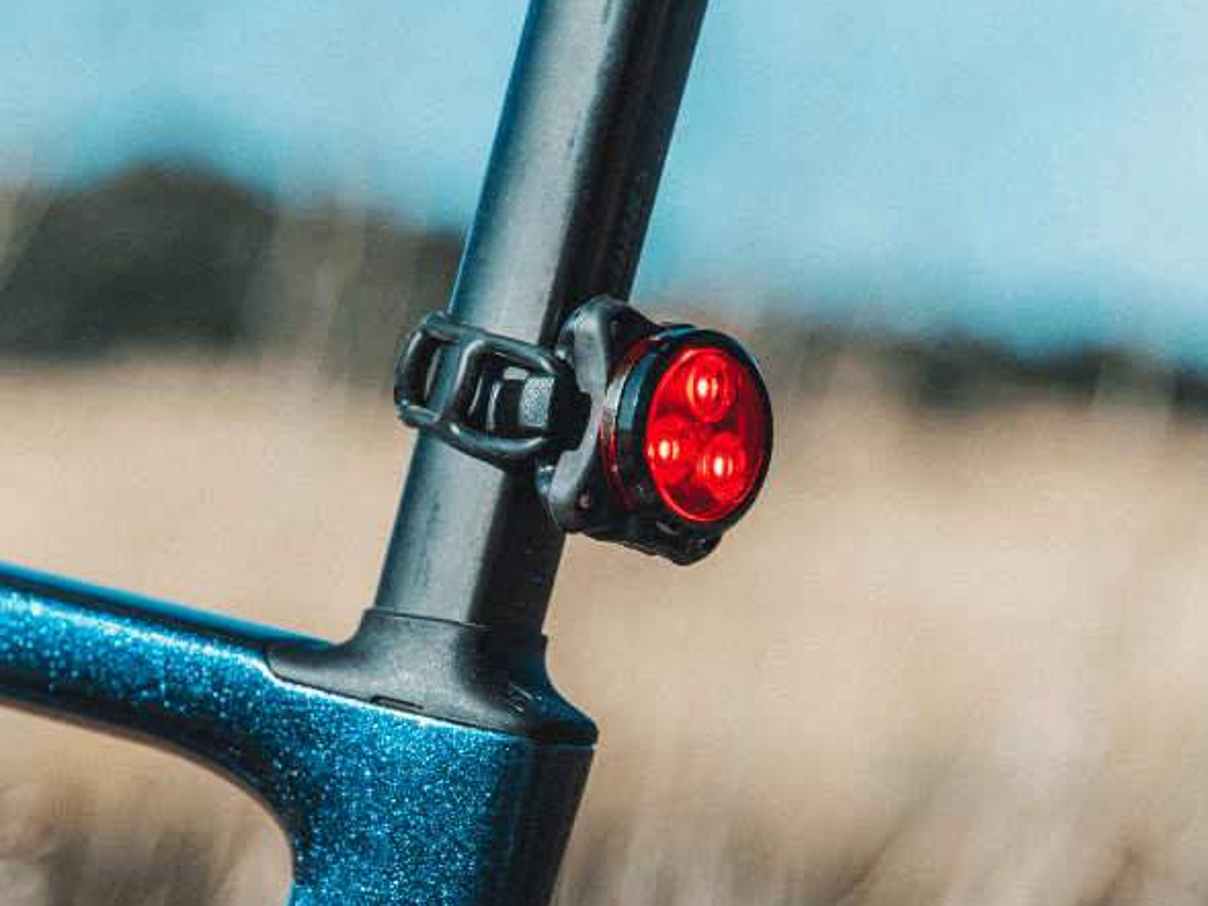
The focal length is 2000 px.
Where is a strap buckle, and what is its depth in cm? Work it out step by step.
Position in the image: (482, 392)
Edge pixels: (398, 357), (567, 425)
Size in the image = √((567 − 398)² + (425 − 357)²) = 182 px
Real size ≈ 3.1 cm
Distance from the camera = focal length × real size / size in the image = 2000 × 3.1 / 182 = 34.1 cm
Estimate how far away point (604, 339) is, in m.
0.341
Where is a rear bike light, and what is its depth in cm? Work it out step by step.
Position in the image: (659, 433)
Edge pixels: (647, 318), (671, 560)
Size in the image = √((671 − 647)² + (560 − 318)²) = 243 px
Real size ≈ 4.2 cm
Distance from the camera = focal length × real size / size in the image = 2000 × 4.2 / 243 = 34.6 cm
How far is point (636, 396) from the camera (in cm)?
33.8
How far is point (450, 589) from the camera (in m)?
0.356
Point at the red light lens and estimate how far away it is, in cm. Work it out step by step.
Position in the image: (706, 435)
Edge pixels: (702, 519), (708, 347)
Size in the image = √((708 − 702)² + (519 − 347)²) = 172 px
Real size ≈ 3.0 cm
Distance from the camera = focal length × real size / size in the image = 2000 × 3.0 / 172 = 34.9 cm
